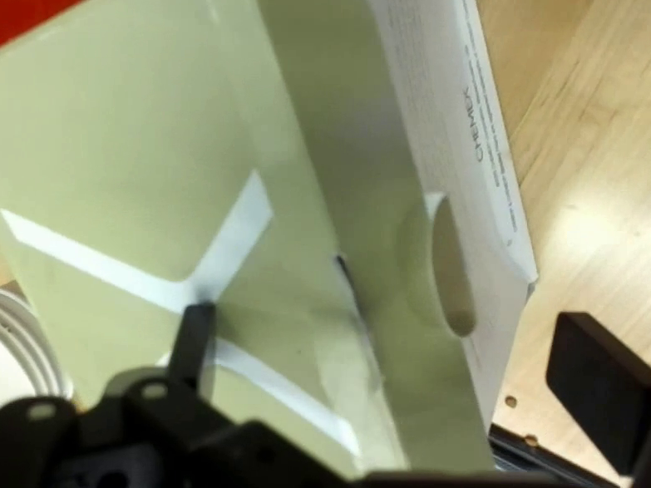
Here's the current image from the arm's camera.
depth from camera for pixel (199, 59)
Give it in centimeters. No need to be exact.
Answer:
Estimated at 12 centimeters.
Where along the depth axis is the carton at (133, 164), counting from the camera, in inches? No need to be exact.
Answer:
6 inches, roughly.
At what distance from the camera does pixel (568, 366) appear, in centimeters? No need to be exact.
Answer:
16 centimeters.
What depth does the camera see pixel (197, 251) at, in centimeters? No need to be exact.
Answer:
Approximately 15 centimeters.
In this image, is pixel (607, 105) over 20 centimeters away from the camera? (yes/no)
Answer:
yes
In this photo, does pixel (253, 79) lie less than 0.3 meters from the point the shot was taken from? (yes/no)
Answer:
yes
